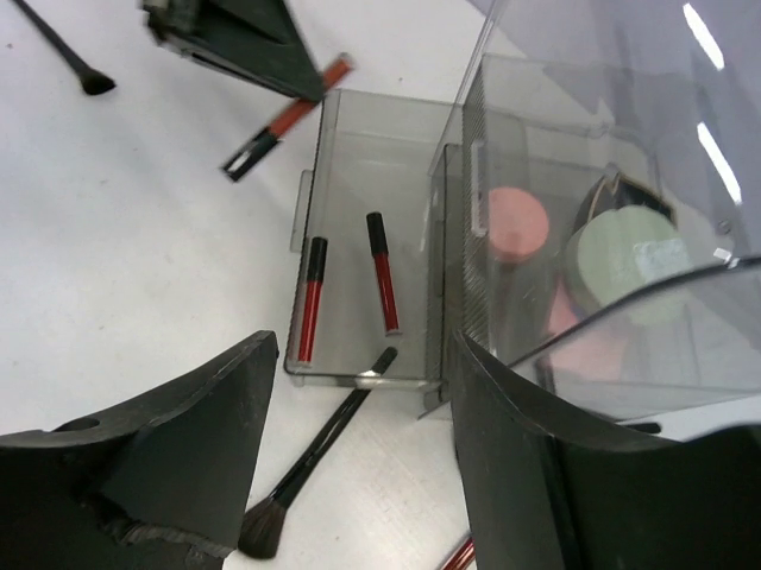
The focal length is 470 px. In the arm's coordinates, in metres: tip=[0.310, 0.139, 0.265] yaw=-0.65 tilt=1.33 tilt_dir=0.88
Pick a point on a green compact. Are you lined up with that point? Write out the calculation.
Green compact: at (618, 255)
Spot straight below the gripper: (329, 442)
Error right in the image ≈ 0.170 m
Error up in the image ≈ 0.098 m
Image right, in the arm's axes = (cos(yaw), sin(yaw)) = (cos(-0.65), sin(-0.65)) = (0.796, -0.605)
Image up, in the arm's axes = (-sin(yaw), cos(yaw)) = (0.605, 0.796)
Move = error right · image right + error up · image up = 0.170 · (0.796, -0.605) + 0.098 · (0.605, 0.796) = (0.195, -0.025) m
Goal = tip + move = (0.310, 0.139) + (0.195, -0.025) = (0.505, 0.114) m
Distance to move = √(0.195² + (-0.025)²) = 0.197 m
Lined up (within 0.02 m)? 0.197 ≥ 0.02, so no
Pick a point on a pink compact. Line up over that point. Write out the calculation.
Pink compact: at (517, 225)
Spot straight below the gripper: (329, 442)
Error right in the image ≈ 0.117 m
Error up in the image ≈ 0.132 m
Image right, in the arm's axes = (cos(yaw), sin(yaw)) = (cos(-0.65), sin(-0.65)) = (0.796, -0.605)
Image up, in the arm's axes = (-sin(yaw), cos(yaw)) = (0.605, 0.796)
Move = error right · image right + error up · image up = 0.117 · (0.796, -0.605) + 0.132 · (0.605, 0.796) = (0.173, 0.034) m
Goal = tip + move = (0.310, 0.139) + (0.173, 0.034) = (0.483, 0.173) m
Distance to move = √(0.173² + 0.034²) = 0.176 m
Already lined up (within 0.02 m)? 0.176 ≥ 0.02, so no
